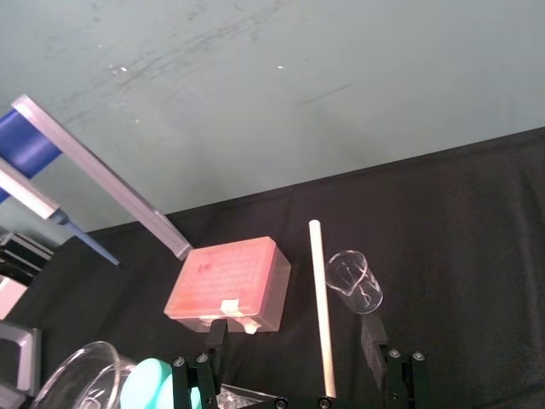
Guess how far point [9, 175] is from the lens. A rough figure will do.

Approximately 15 inches.

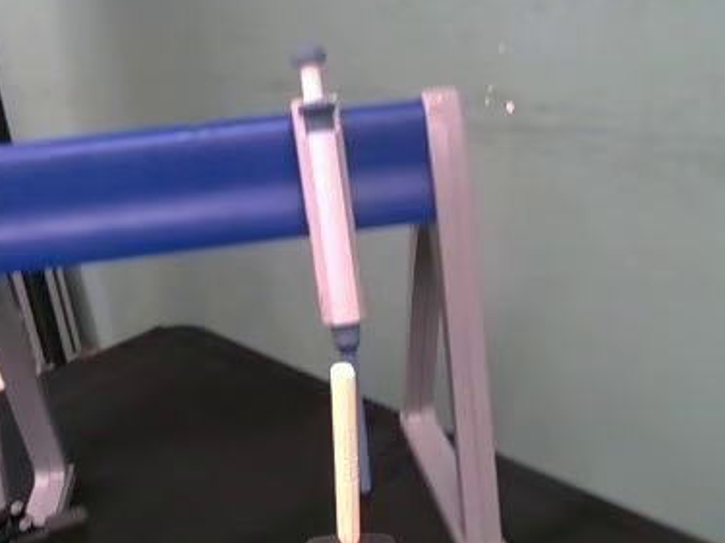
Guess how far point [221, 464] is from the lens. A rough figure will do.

Approximately 23 inches.

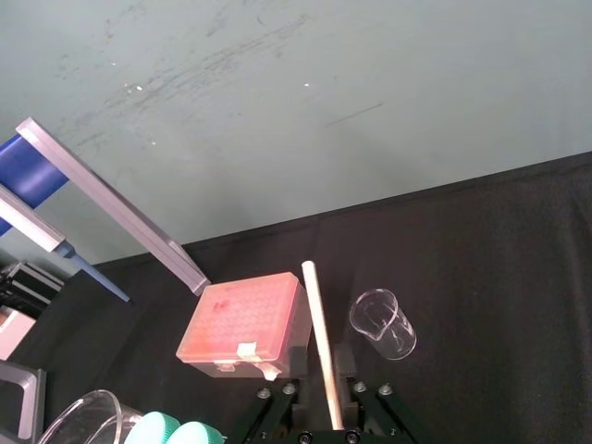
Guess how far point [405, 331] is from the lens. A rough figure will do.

Approximately 11 inches.

